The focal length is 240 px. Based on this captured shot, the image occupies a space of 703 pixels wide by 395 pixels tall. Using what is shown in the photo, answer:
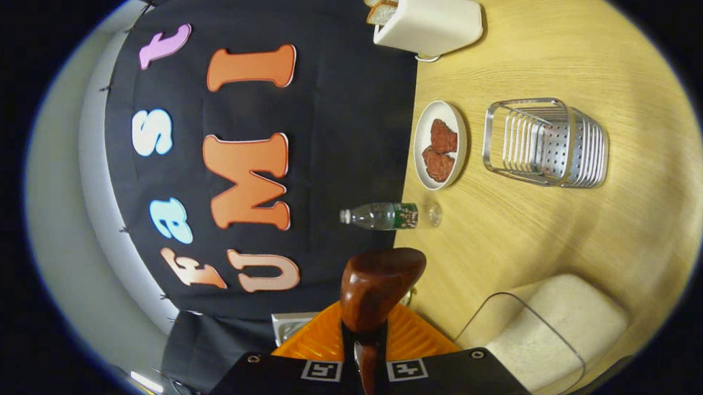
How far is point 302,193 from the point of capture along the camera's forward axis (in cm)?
77.2

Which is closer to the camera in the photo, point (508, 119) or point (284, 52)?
point (508, 119)

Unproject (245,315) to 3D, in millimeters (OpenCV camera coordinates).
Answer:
(-604, 752, 1047)

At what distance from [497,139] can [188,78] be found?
912mm

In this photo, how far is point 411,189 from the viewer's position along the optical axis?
0.67 m

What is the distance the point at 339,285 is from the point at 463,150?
2.929 ft

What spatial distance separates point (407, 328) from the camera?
0.308 feet

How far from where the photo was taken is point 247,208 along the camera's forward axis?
761 mm

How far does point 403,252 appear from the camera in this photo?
8.7 cm

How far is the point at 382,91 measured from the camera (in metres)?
0.66

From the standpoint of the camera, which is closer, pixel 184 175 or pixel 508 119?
pixel 508 119

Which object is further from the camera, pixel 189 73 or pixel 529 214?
pixel 189 73

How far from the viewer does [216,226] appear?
0.79 m

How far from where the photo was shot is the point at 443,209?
18.70 inches

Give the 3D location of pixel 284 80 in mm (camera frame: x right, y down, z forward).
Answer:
(-211, -410, 610)

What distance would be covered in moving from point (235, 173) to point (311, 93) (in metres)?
0.38

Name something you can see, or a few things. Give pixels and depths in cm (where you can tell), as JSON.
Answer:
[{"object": "metal chopstick holder", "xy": [544, 142], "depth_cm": 19.9}, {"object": "water bottle", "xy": [382, 216]}, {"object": "wooden table", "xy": [583, 234]}, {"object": "toaster", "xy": [429, 21]}, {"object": "dark wooden spoon", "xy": [378, 284], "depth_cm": 7.7}, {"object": "cream rice container", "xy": [547, 334]}]

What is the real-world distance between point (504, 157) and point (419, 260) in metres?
0.28
